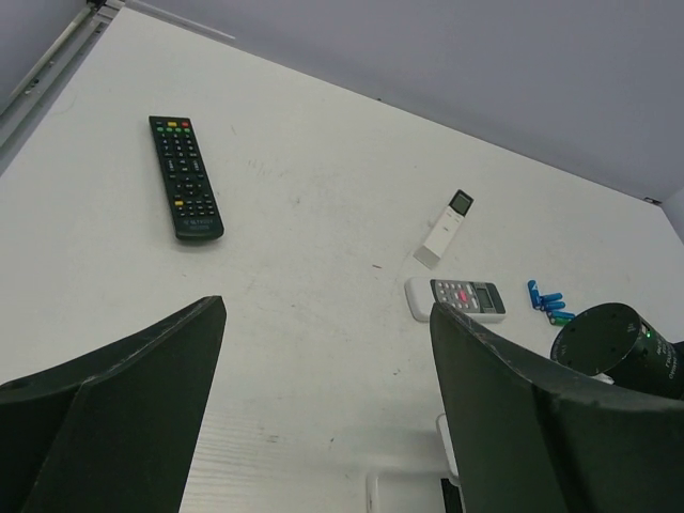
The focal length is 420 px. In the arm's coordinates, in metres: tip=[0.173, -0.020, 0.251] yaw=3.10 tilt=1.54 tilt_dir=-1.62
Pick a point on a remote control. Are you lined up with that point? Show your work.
Remote control: at (196, 216)
Going straight down, the gripper lands at: (220, 455)
Error right in the image: about -0.068 m
Error up in the image: about 0.211 m
Image right, in the arm's axes = (cos(yaw), sin(yaw)) = (cos(3.10), sin(3.10)) = (-0.999, 0.042)
Image up, in the arm's axes = (-sin(yaw), cos(yaw)) = (-0.042, -0.999)
Move = error right * image right + error up * image up = -0.068 * (-0.999, 0.042) + 0.211 * (-0.042, -0.999) = (0.059, -0.214) m
New position = tip + move = (0.173, -0.020) + (0.059, -0.214) = (0.232, -0.234) m
Length of the move = sqrt(0.059^2 + (-0.214)^2) = 0.222 m
Lined up (within 0.02 m)? 0.222 >= 0.02, so no
